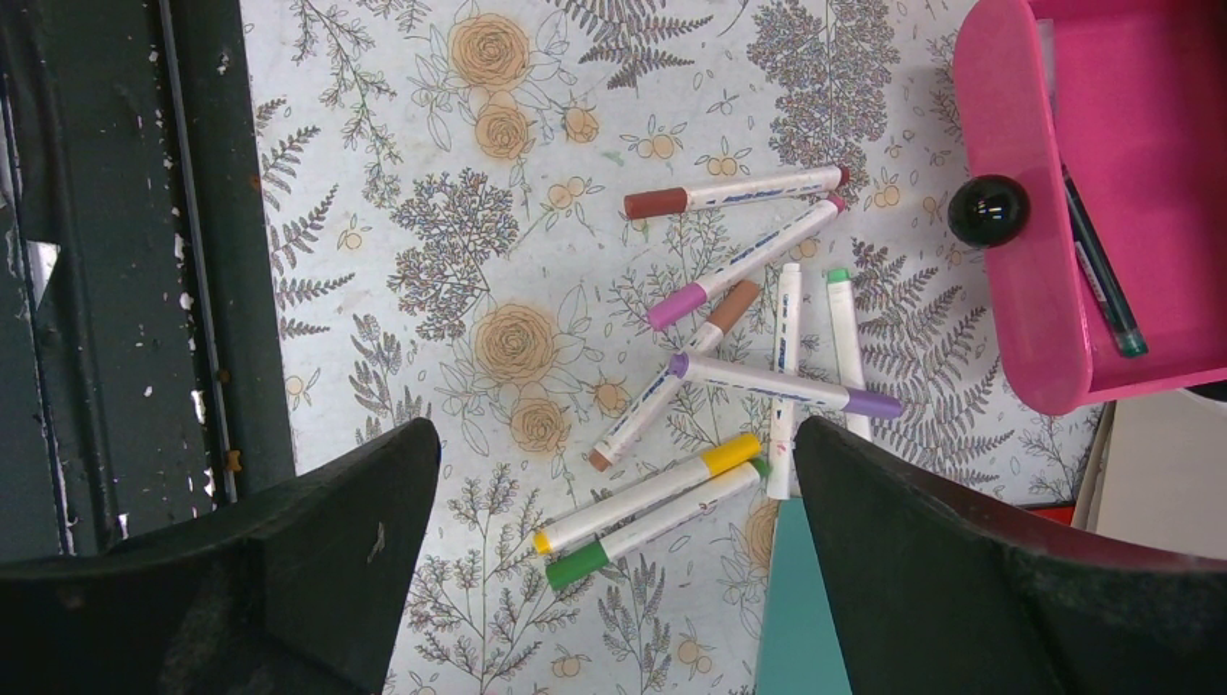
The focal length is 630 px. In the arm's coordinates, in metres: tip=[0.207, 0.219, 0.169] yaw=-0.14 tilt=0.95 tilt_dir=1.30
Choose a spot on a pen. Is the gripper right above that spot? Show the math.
Pen: at (1104, 278)
Going straight down, the gripper lands at: (563, 412)
Error right in the image ≈ 0.236 m
Error up in the image ≈ 0.059 m
Image right, in the arm's axes = (cos(yaw), sin(yaw)) = (cos(-0.14), sin(-0.14)) = (0.990, -0.140)
Image up, in the arm's axes = (-sin(yaw), cos(yaw)) = (0.140, 0.990)
Move = error right × image right + error up × image up = 0.236 × (0.990, -0.140) + 0.059 × (0.140, 0.990) = (0.242, 0.025) m
New position = tip + move = (0.207, 0.219) + (0.242, 0.025) = (0.449, 0.244) m
Length of the move = √(0.242² + 0.025²) = 0.243 m
Lined up (within 0.02 m)? 0.243 ≥ 0.02, so no
